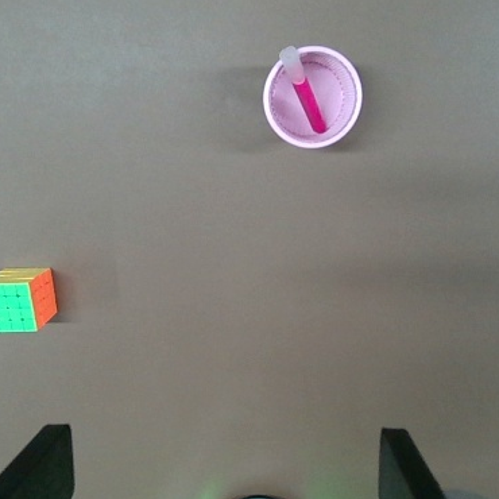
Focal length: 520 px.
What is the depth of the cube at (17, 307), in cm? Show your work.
Actual size ≈ 7.5 cm
Opposite edges: (16, 268), (19, 330)
Apparent size = √((19 - 16)² + (330 - 268)²) = 62 px
Depth = focal length · actual size / apparent size = 520 · 7.5 / 62 = 62.9 cm
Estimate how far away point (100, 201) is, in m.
0.612
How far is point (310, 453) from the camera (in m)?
0.696
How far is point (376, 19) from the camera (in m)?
0.544
